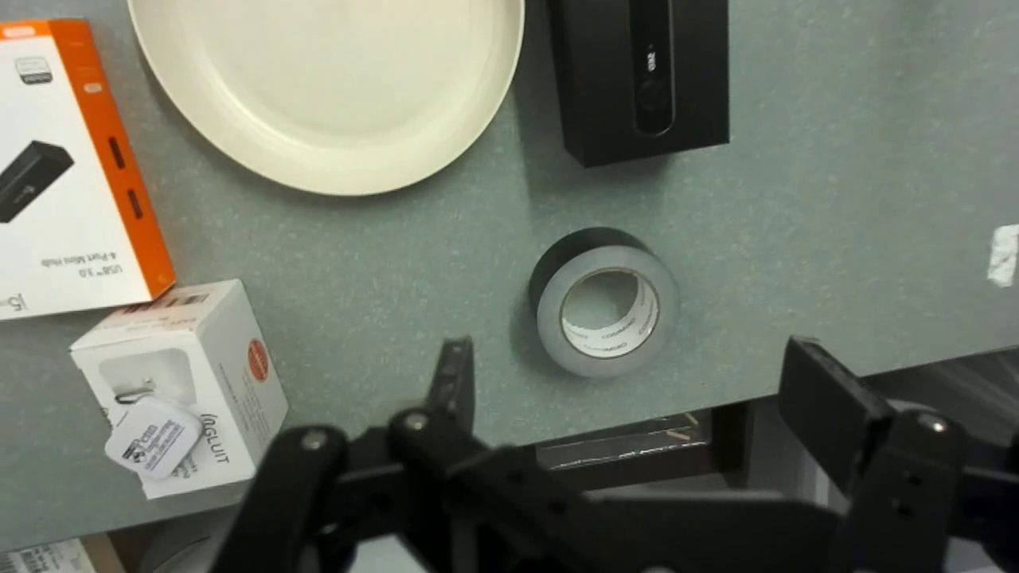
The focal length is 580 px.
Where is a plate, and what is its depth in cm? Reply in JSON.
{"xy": [333, 95], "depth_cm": 42.6}
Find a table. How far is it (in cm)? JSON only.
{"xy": [399, 302], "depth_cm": 49.9}
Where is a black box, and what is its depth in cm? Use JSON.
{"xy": [693, 79], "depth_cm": 37.7}
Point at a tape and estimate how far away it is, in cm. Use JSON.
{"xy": [612, 342], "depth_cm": 49.8}
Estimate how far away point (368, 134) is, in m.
0.439
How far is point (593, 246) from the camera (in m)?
0.448
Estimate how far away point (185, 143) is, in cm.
43.4
